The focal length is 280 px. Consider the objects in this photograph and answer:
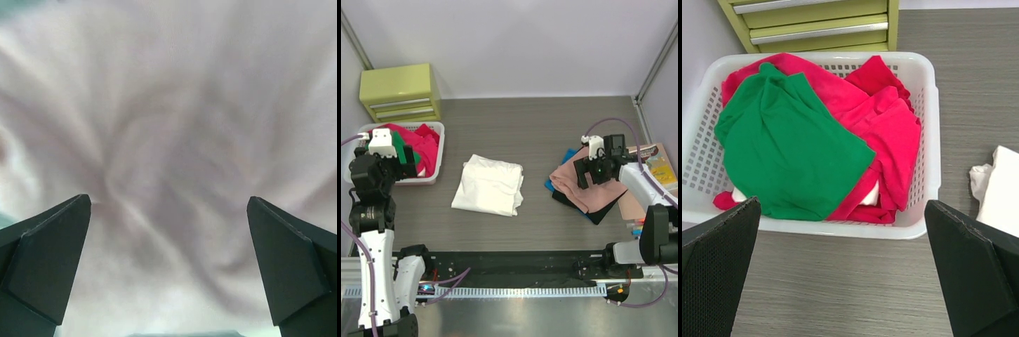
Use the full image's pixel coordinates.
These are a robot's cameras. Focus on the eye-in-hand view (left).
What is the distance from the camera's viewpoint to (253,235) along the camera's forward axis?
0.458 feet

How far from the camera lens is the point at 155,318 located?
0.835 feet

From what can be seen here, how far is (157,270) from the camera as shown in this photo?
0.771ft

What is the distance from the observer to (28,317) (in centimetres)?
8.9

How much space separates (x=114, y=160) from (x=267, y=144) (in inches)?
4.44

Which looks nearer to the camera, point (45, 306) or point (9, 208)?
point (45, 306)

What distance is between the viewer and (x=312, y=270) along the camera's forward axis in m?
0.08

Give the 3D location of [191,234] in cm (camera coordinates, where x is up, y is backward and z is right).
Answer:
(-5.4, -22.4, 1.9)

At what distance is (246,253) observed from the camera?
22.6cm

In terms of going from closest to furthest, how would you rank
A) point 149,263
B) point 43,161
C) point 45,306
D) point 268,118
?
1. point 45,306
2. point 268,118
3. point 43,161
4. point 149,263

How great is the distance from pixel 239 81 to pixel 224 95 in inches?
0.50

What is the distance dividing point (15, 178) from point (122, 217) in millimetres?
89

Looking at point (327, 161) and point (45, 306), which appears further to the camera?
point (327, 161)

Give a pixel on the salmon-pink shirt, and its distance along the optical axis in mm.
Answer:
(179,133), 197 mm

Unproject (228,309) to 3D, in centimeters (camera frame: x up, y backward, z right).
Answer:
(-12.6, -24.3, 5.4)

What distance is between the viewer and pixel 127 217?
0.22 metres

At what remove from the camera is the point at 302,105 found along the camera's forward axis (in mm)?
186

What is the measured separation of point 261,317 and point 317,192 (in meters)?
0.13
